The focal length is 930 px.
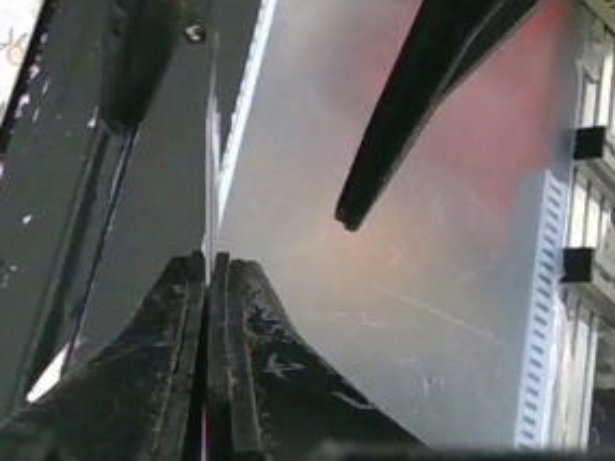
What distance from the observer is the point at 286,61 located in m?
0.522

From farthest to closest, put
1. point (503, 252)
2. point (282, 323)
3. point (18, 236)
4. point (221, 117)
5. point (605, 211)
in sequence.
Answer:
1. point (605, 211)
2. point (503, 252)
3. point (221, 117)
4. point (18, 236)
5. point (282, 323)

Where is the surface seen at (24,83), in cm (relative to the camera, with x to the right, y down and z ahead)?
(-12.2, -6.4, 39.1)

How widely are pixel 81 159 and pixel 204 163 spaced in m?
0.075

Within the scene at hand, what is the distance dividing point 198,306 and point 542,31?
718mm

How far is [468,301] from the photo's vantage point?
664 millimetres

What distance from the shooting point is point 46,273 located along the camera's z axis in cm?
39.4

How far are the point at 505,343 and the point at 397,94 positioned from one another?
22.79 inches

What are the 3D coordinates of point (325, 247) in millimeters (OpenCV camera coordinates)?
(9, 9, 542)

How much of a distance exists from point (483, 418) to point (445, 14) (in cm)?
56.4

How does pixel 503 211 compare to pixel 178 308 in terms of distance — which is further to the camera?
pixel 503 211

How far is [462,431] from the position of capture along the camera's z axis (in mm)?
647

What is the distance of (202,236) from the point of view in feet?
1.511

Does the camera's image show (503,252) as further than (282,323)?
Yes

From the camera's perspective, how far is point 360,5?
0.582m

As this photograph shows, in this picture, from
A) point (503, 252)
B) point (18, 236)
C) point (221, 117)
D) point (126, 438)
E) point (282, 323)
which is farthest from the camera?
point (503, 252)

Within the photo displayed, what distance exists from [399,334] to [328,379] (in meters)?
0.506

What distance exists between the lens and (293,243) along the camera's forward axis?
0.519 meters

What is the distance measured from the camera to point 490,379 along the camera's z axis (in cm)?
67.8

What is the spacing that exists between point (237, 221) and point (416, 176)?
7.00 inches

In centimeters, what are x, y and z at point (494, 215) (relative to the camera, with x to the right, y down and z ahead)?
(13.6, -1.2, 69.8)

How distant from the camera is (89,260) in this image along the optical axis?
412 mm

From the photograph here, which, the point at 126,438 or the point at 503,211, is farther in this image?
the point at 503,211
